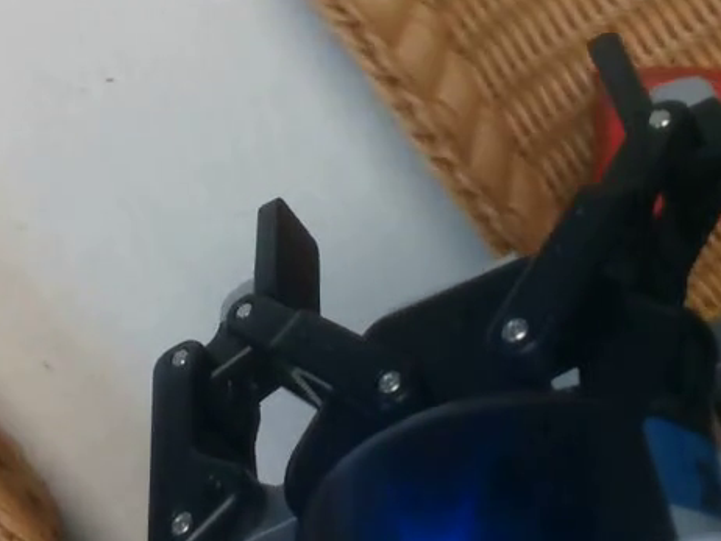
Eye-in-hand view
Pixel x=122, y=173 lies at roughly 42.0 centimeters from the camera.
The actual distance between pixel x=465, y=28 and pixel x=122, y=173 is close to 16.2 centimeters.
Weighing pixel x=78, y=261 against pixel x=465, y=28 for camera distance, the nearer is pixel x=465, y=28.
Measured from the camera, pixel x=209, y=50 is 40.1 centimeters away.
